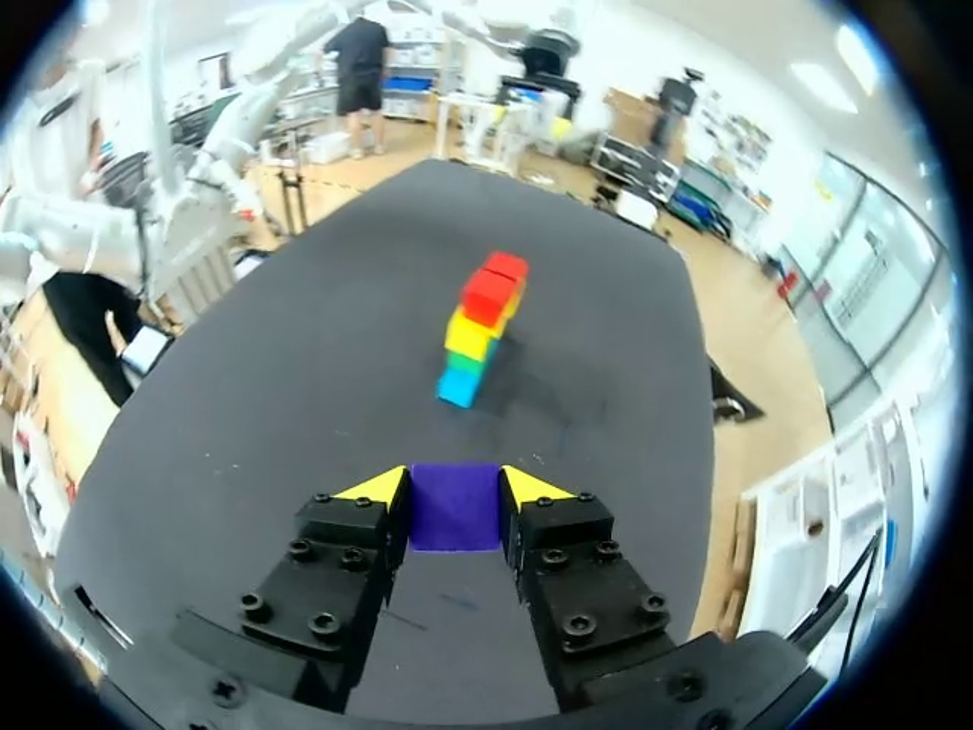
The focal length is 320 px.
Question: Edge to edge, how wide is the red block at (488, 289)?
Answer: around 0.032m

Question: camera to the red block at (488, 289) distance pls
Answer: around 0.232m

